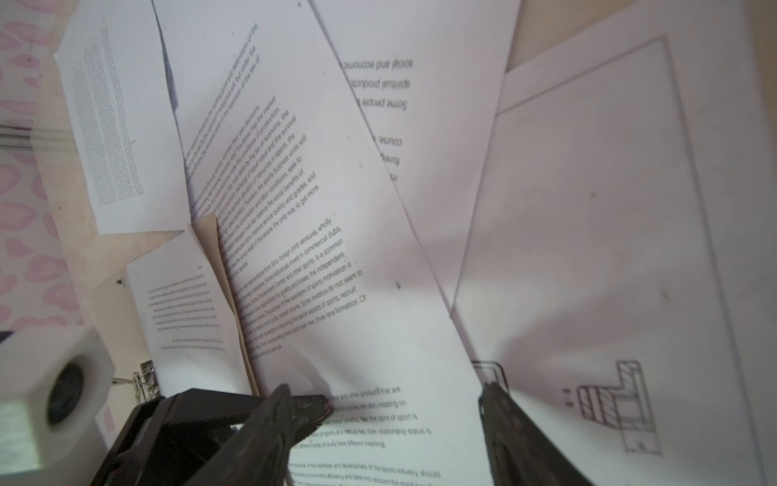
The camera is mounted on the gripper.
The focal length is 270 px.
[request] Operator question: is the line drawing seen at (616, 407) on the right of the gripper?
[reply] Yes.
